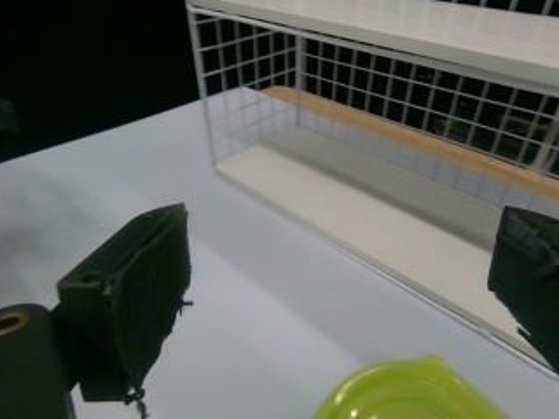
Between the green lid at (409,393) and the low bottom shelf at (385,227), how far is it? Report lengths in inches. 7.7
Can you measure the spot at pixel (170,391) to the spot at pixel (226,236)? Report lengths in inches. 6.3
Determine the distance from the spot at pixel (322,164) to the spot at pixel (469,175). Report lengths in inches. 7.3
